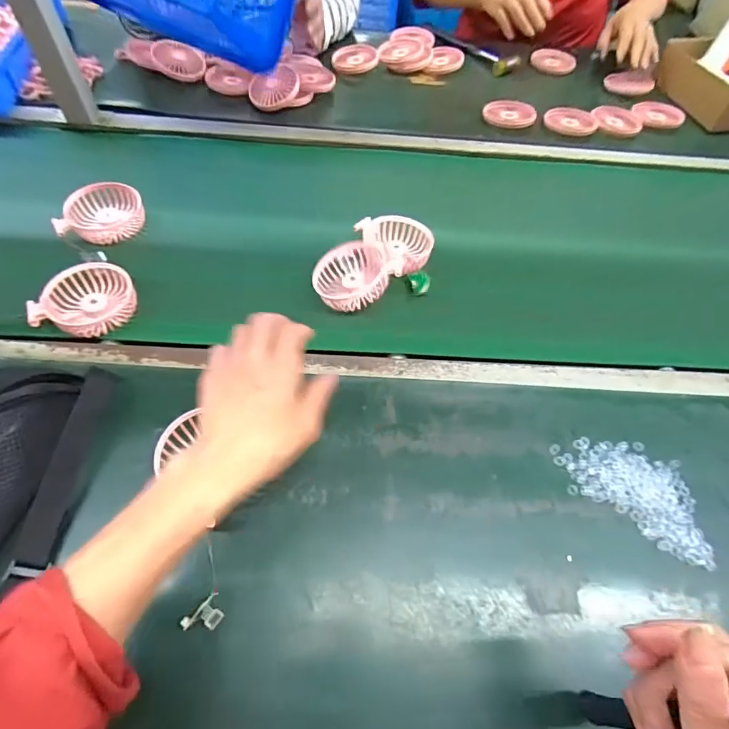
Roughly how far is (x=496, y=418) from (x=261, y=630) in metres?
0.290

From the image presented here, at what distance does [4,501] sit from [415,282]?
45.2cm

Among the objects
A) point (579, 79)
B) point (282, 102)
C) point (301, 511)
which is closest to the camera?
point (301, 511)

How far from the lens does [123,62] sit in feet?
2.476

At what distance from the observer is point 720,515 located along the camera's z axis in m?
0.431

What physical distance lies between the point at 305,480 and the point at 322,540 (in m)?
0.057

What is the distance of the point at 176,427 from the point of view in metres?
0.412

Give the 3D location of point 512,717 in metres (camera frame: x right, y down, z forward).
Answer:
(0.116, 0.278, 0.348)

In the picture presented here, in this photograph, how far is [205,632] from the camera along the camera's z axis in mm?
350

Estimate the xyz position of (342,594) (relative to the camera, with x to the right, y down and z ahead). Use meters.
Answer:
(-0.018, 0.191, 0.369)

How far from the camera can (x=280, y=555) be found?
38.5 cm

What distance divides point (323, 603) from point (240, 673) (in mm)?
77

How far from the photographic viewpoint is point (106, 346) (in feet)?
1.593

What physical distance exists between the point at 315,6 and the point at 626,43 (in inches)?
22.39

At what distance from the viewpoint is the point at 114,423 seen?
0.425 metres

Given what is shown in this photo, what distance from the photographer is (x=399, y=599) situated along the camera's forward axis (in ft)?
1.225

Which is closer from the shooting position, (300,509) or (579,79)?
(300,509)

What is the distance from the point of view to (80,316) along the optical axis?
0.488m

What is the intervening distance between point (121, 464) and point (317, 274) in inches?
11.53

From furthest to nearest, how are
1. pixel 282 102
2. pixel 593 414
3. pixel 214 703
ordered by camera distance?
1. pixel 282 102
2. pixel 593 414
3. pixel 214 703

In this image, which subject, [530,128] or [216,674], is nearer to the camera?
[216,674]

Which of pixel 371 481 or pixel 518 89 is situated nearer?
pixel 371 481

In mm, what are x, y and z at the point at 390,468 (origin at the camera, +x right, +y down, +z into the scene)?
(25, 99, 425)
